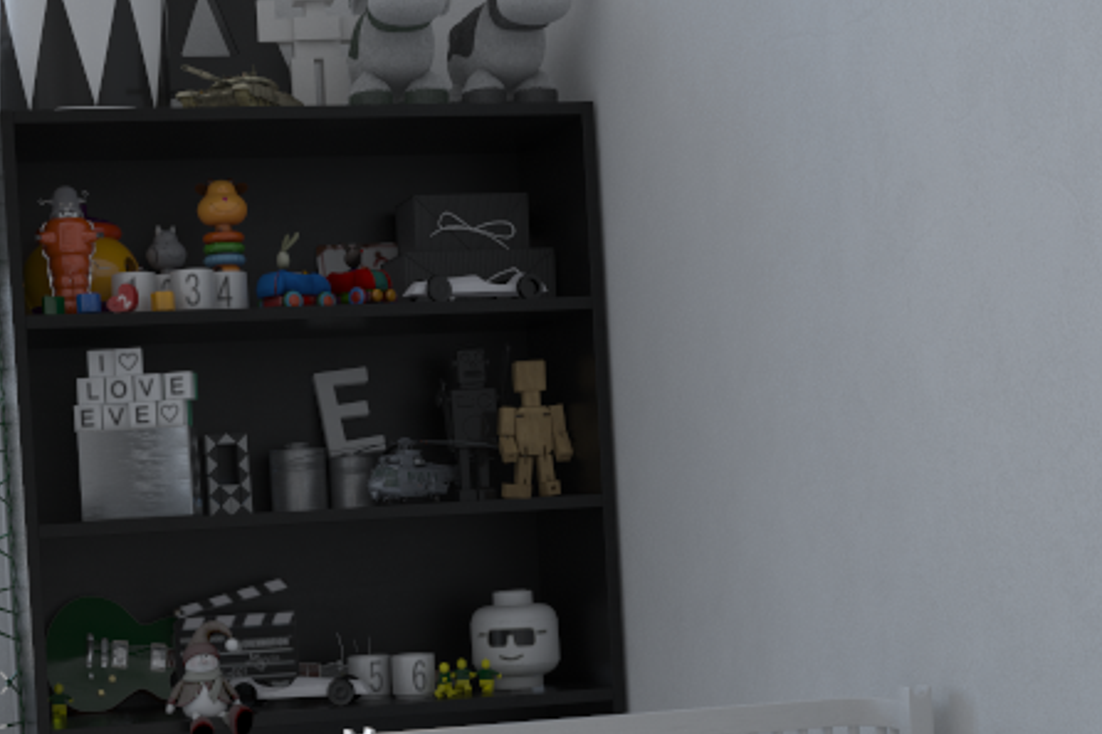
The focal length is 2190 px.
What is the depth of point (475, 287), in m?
3.393
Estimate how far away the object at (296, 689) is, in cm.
340.9
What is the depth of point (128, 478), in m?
3.282
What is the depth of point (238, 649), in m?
3.514
